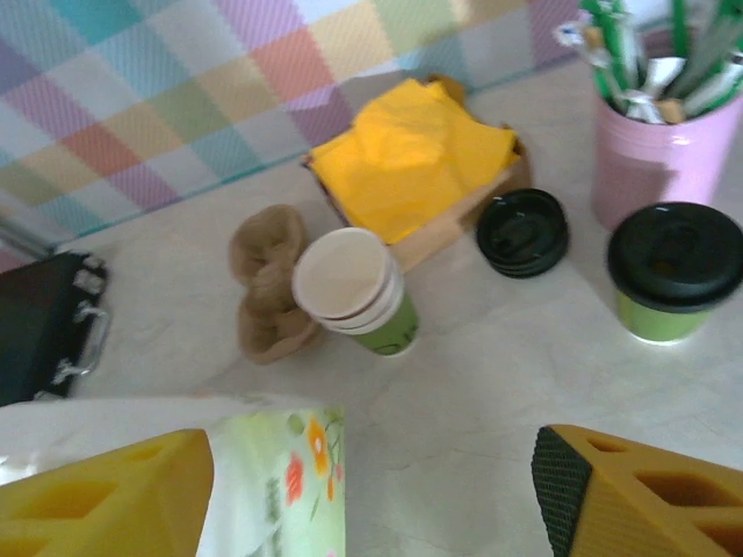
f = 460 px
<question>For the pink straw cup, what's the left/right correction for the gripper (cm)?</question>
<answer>22.9 cm to the right</answer>
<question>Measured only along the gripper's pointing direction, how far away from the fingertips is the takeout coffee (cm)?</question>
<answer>21.2 cm</answer>
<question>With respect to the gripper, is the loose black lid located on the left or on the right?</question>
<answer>right</answer>
